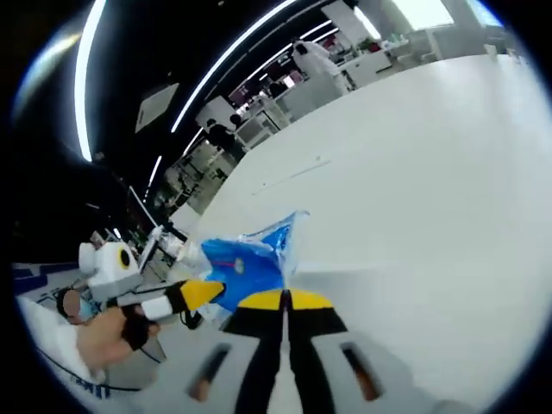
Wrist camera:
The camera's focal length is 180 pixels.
what depth is pixel (304,228) at
1. 304 mm
2. 980 mm
3. 546 mm
4. 170 mm
1.

In this image, is pixel (189,195) over 10000 mm away from the camera?
1. Yes
2. No
2.

Which is closer to where the photo was taken from, pixel (265,132) or pixel (313,236)?
1. pixel (265,132)
2. pixel (313,236)
2.

Is pixel (393,187) farther from the camera than pixel (197,108), or is it the other way around?
1. pixel (197,108)
2. pixel (393,187)
1.

How far from the camera would you say pixel (405,312) is?
1. 35 mm
2. 65 mm
3. 225 mm
4. 121 mm
4.

how far away is pixel (405,312) from pixel (393,187)
1. 176 mm
2. 304 mm
1.

